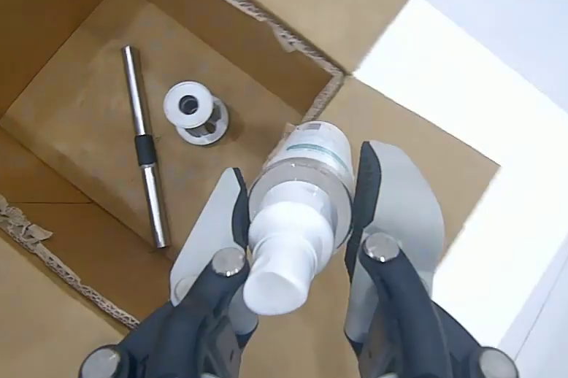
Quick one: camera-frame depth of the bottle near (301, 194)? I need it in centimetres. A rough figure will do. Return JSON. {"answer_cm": 10}
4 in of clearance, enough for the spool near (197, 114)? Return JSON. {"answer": true}
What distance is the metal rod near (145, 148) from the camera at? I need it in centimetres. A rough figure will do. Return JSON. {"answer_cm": 38}
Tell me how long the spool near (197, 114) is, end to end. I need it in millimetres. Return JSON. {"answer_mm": 72}
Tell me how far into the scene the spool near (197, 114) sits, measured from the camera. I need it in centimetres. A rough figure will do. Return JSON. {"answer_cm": 33}
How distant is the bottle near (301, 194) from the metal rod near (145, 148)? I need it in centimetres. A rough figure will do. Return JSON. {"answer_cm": 33}
